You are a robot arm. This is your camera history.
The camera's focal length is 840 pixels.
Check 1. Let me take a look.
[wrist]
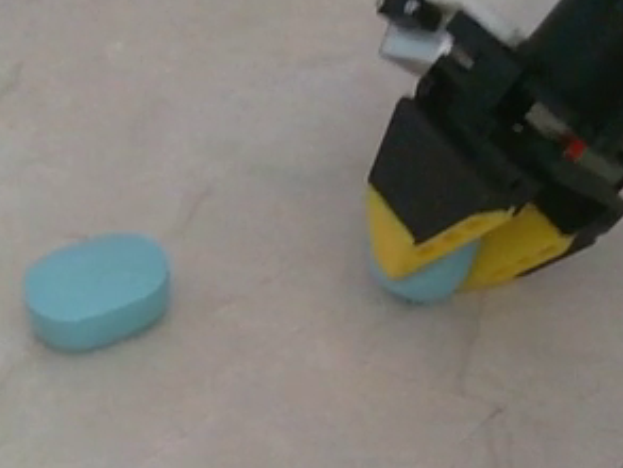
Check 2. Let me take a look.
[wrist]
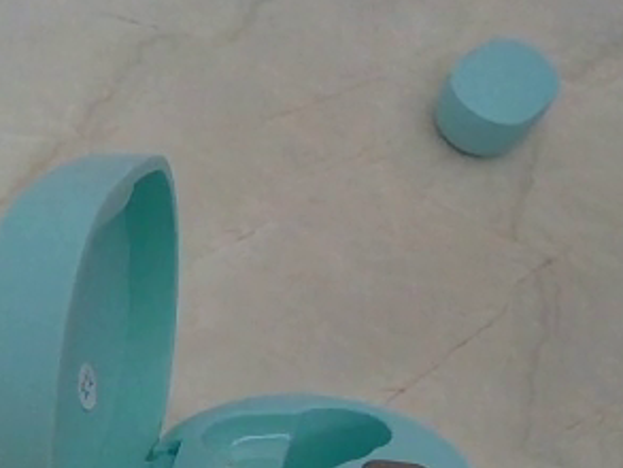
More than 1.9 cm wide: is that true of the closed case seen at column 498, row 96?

yes

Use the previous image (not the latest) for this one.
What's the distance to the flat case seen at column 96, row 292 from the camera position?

33 cm

